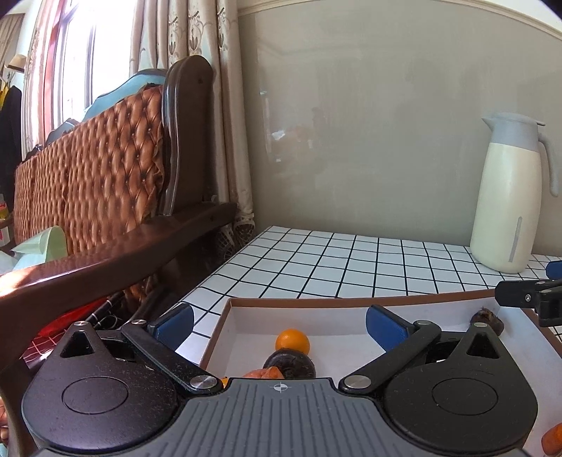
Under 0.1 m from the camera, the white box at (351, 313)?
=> Nope
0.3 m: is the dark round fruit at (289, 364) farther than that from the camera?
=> Nope
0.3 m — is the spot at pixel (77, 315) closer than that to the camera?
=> Nope
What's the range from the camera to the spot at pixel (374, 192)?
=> About 0.522 m
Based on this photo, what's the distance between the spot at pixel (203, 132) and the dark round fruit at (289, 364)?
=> About 0.488 m
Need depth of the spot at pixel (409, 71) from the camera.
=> About 0.400 m
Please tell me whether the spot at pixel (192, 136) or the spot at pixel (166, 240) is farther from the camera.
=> The spot at pixel (192, 136)
